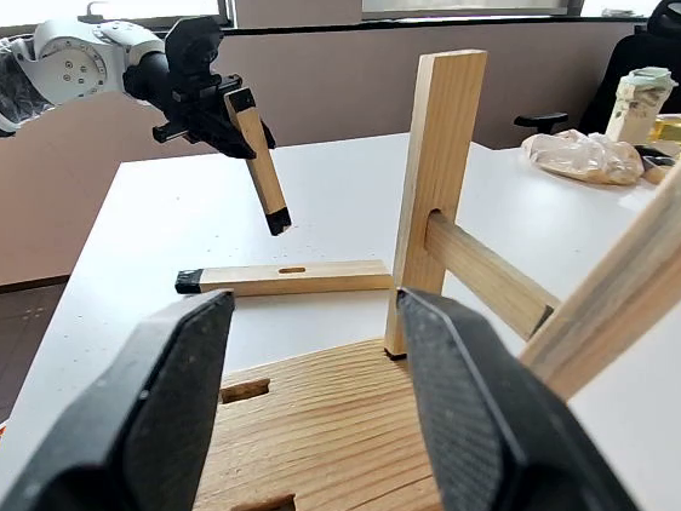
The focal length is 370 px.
- Next: the surface at (417, 110) or the surface at (172, 342), which is closer to the camera?
- The surface at (172, 342)
- In terms of distance from the camera, by what margin does the surface at (613, 412) exceed the surface at (417, 320), in millimetres? No need to be exact.
- 185 millimetres
- Tell me the distance between the surface at (442, 241) and the surface at (372, 505). Report lengths in millimetres. No need to be exact.
- 160 millimetres
- how far away is the surface at (273, 480) from the camera in this shot
Report lengths in millimetres. No need to be exact.
- 209 millimetres
- How much deeper does the surface at (442, 241) sit in the image than the surface at (372, 505), in millimetres? No need to be exact.
- 39 millimetres
- Now find how far the surface at (417, 320) is from the surface at (613, 412). Report lengths in millimetres. No need to be exact.
- 280 millimetres
